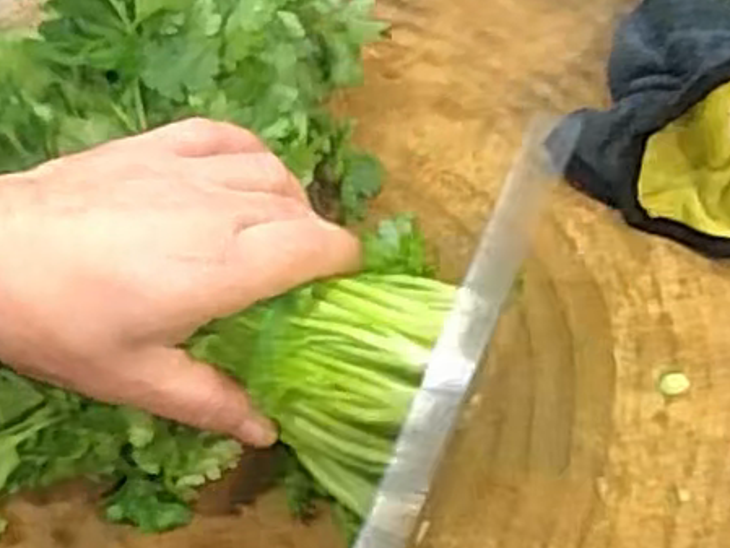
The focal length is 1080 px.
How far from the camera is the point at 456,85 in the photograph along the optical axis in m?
0.482

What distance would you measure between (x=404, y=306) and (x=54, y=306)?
10.7cm

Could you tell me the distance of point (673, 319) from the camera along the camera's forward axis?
0.429 metres

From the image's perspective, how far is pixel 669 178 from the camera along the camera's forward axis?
44.4cm

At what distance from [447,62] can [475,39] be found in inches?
0.76

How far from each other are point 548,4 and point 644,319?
0.549ft

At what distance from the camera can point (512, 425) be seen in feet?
1.325

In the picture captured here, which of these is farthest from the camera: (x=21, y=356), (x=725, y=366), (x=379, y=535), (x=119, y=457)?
(x=725, y=366)

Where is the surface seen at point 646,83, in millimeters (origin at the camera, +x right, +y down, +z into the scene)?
(116, -78, 448)

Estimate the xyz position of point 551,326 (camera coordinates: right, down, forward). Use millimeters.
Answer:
(74, 21, 426)

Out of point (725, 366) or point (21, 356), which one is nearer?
point (21, 356)

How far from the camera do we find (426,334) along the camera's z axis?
33.0cm

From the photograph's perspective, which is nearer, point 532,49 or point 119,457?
point 119,457

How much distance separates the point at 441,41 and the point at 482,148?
6.0 cm

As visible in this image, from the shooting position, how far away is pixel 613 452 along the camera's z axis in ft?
1.309

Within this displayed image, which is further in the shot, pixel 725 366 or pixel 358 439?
pixel 725 366

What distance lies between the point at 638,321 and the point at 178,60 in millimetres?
203

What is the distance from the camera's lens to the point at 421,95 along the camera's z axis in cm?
47.6

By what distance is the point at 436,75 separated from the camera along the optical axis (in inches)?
19.02

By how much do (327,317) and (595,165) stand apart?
16.4 cm

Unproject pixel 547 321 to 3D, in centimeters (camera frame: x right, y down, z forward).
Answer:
(7.2, 1.9, 42.6)

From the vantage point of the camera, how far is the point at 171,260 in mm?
310

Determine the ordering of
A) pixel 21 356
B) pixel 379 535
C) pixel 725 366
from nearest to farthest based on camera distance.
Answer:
1. pixel 379 535
2. pixel 21 356
3. pixel 725 366
